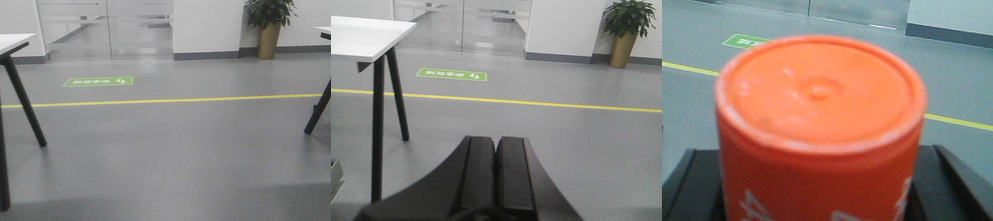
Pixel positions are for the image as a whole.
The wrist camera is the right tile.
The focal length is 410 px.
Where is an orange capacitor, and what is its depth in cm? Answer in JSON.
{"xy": [822, 151], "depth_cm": 7.0}
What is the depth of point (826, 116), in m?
0.078
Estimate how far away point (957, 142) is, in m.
1.988
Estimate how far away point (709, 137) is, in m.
1.837
